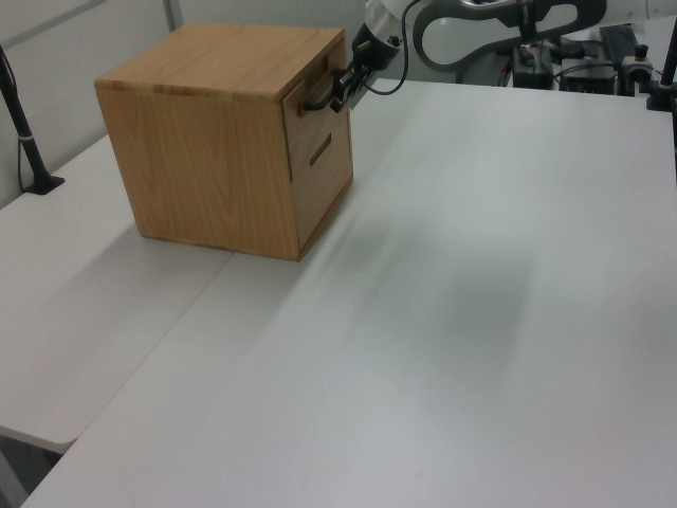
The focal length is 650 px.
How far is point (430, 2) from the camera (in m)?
0.988
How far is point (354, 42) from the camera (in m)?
1.082
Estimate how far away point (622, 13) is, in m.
0.865
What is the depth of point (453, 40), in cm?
90.6
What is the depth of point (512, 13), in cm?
87.3
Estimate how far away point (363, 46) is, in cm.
106.7
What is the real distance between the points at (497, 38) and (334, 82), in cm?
31.1
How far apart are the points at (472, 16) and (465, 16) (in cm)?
0.9
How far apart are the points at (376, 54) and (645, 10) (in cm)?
40.4
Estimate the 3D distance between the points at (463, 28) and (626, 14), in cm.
21.5
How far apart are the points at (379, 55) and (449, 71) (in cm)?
15.8
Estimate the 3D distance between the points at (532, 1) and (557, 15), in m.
0.038
